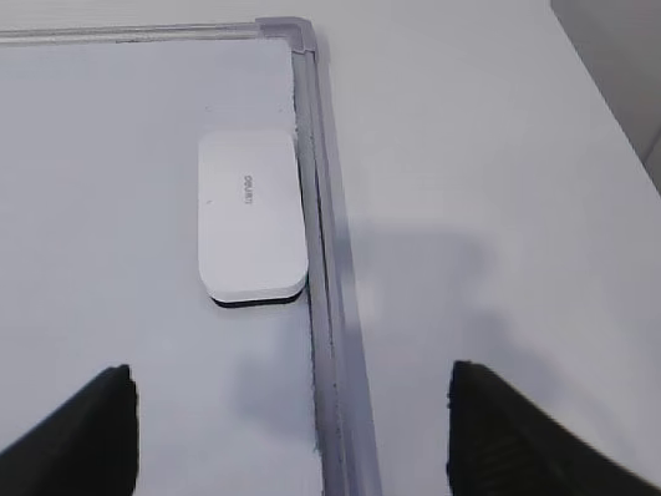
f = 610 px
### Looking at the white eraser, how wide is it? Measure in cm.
To grasp the white eraser, the gripper must open about 6.2 centimetres.

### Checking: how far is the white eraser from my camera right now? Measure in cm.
The white eraser lies at roughly 35.8 centimetres from the camera.

